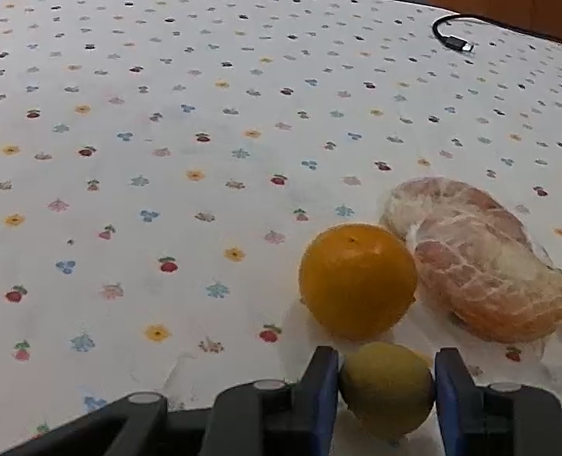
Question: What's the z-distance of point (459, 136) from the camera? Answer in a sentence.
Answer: Relative to the camera, point (459, 136) sits at a depth of 321 millimeters.

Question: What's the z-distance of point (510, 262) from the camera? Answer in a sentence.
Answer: Relative to the camera, point (510, 262) sits at a depth of 197 millimeters.

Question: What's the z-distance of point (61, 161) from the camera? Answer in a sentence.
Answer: Relative to the camera, point (61, 161) sits at a depth of 243 millimeters.

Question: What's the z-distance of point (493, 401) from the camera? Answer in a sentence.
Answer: Relative to the camera, point (493, 401) sits at a depth of 102 millimeters.

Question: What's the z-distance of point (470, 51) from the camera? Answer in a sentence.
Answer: Relative to the camera, point (470, 51) sits at a depth of 446 millimeters.

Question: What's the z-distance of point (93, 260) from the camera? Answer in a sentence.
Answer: Relative to the camera, point (93, 260) sits at a depth of 201 millimeters.

